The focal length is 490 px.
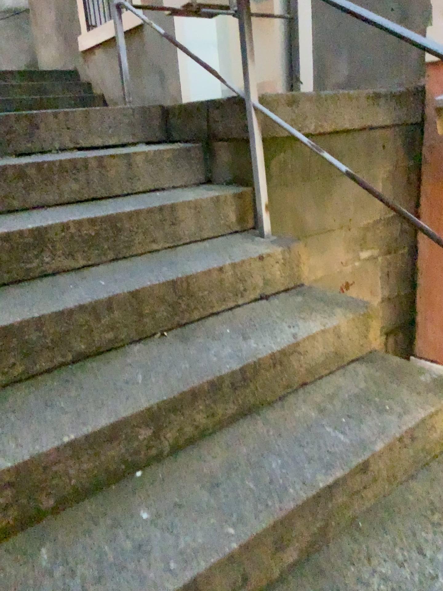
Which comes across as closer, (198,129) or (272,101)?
(272,101)

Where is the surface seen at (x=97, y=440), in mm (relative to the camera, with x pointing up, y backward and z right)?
(-332, -1068, -270)

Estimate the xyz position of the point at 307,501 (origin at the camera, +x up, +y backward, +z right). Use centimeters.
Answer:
(-46, -105, 19)

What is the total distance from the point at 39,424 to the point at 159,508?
32cm

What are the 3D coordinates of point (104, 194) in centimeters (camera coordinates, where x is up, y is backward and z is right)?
(37, -190, -46)

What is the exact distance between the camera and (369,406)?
4.45ft

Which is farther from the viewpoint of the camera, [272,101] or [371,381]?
[272,101]

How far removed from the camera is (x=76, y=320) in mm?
1308

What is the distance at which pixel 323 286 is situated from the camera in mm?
2311

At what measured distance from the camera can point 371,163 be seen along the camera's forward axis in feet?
7.66

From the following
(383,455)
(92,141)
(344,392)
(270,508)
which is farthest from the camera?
(92,141)

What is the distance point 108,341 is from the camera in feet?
4.52

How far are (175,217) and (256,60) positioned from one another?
2295 mm

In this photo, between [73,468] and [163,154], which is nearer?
[73,468]

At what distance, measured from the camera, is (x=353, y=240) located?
7.79 ft

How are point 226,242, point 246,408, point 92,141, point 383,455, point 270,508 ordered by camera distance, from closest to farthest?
1. point 270,508
2. point 383,455
3. point 246,408
4. point 226,242
5. point 92,141

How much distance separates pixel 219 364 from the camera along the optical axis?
1.29 m

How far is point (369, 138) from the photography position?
229 cm

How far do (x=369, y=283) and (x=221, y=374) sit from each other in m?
1.49

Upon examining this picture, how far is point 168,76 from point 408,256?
271 cm

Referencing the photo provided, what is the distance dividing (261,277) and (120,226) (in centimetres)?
51

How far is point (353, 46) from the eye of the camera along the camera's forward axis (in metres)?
2.67

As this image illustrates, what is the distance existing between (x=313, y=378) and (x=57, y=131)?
1486 millimetres
